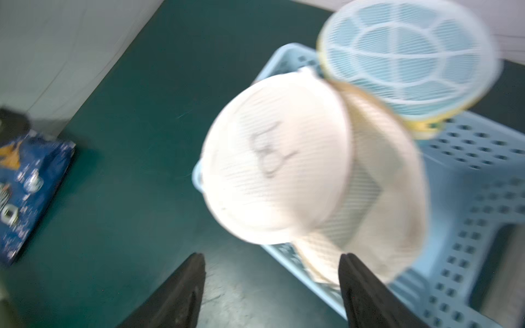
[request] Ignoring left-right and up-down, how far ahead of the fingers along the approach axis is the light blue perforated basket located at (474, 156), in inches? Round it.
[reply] 5 in.
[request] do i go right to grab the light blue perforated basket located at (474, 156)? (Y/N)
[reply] Y.
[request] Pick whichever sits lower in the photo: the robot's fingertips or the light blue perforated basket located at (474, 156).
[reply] The robot's fingertips.
